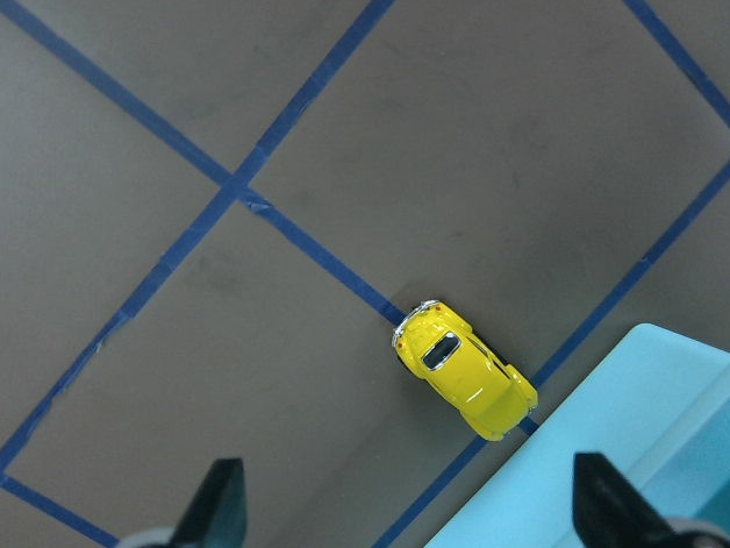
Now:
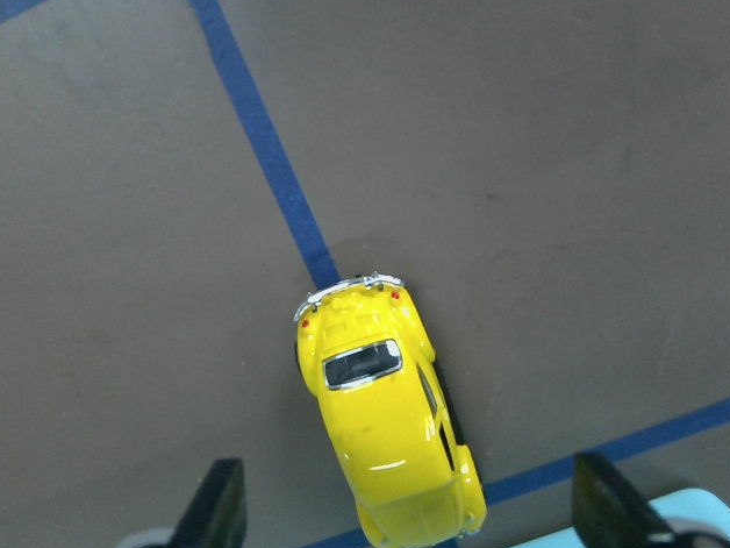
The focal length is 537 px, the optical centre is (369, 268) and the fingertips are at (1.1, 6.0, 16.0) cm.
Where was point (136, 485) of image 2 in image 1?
[344, 478]
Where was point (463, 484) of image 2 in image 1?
[517, 384]
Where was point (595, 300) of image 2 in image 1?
[537, 257]
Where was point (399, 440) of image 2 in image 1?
[476, 377]
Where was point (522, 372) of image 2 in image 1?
[519, 312]
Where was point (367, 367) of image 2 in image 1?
[443, 351]
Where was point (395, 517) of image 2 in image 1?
[492, 417]
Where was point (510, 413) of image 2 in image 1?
[524, 336]
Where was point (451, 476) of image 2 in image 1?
[510, 382]
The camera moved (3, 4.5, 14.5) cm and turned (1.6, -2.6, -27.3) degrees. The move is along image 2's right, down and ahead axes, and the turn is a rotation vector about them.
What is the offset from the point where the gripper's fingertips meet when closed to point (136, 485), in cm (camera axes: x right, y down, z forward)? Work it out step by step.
Match in image 1: (344, 478)
Lens distortion: small
Corrected for the turn = (344, 478) rotated by (-1.6, 2.6, 27.3) degrees = (270, 464)
Shift in x = 270 − 136 = 134 px
Pixels from centre = 270 − 369 = -99 px
Depth = (focal length × move right − pixels from centre × move ahead) ÷ shift = (537 × 3 − (-99) × 14.5) ÷ 134 = (1611 − (-1435.5)) ÷ 134 = 3046.5 ÷ 134 = 22.7 cm
Right of the camera = (x − centre x) × depth ÷ focal length = (136 − 369) × 22.7 ÷ 537 = -9.8 cm
Down from the camera = (y − centre y) × depth ÷ focal length = (485 − 268) × 22.7 ÷ 537 = 9.2 cm
From the fingertips = (right, down, depth) − fingertips = (-9.8, 9.2, 22.7) − (1.1, 6.0, 16.0) = (-10.9, 3.2, 6.7) cm
Would the fingertips close on that exact spot? no
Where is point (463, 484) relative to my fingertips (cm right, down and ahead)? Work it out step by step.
Match in image 1: (517, 384)
Lens distortion: small
Corrected for the turn = (517, 384) rotated by (-1.6, 2.6, 27.3) degrees = (469, 463)
Shift in y = 463 − 484 = -21 px
Pixels from centre = 463 − 268 = 195 px
Depth = (focal length × move down − pixels from centre × move ahead) ÷ shift = (537 × 4.5 − 195 × 14.5) ÷ (-21) = (2416.5 − 2827.5) ÷ (-21) = -411 ÷ (-21) = 19.6 cm
Right of the camera = (x − centre x) × depth ÷ focal length = (463 − 369) × 19.6 ÷ 537 = 3.4 cm
Down from the camera = (y − centre y) × depth ÷ focal length = (484 − 268) × 19.6 ÷ 537 = 7.9 cm
From the fingertips = (right, down, depth) − fingertips = (3.4, 7.9, 19.6) − (1.1, 6.0, 16.0) = (2.3, 1.9, 3.6) cm
Would the fingertips close on that exact spot? no
